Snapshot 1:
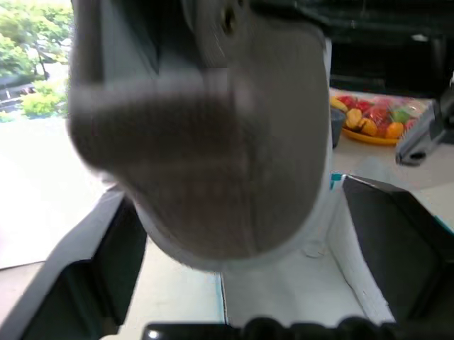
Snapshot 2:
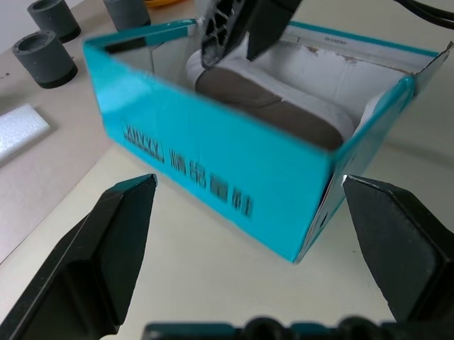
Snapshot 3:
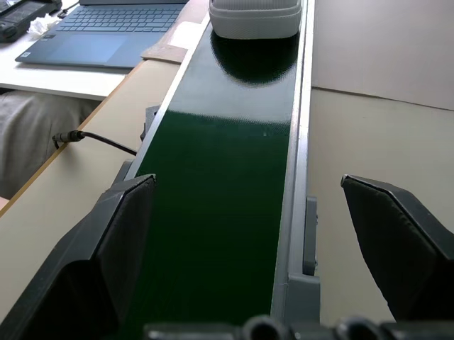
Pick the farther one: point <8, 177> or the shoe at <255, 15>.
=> Point <8, 177>.
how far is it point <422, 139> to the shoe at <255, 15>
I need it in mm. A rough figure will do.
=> 167 millimetres.
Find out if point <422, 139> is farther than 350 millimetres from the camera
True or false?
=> False.
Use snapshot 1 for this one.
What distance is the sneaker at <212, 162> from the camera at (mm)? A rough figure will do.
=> 68 millimetres.
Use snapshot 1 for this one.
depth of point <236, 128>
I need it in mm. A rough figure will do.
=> 67 millimetres.
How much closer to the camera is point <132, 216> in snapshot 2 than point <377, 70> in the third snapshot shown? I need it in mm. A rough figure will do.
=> 205 millimetres.
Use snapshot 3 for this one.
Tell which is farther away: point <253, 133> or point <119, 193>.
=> Point <253, 133>.
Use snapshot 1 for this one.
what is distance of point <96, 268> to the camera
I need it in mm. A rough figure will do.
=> 61 millimetres.
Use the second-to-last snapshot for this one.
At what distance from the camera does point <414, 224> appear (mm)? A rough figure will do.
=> 67 millimetres.
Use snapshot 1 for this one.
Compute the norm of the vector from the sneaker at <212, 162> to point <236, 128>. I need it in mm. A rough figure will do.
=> 10 millimetres.
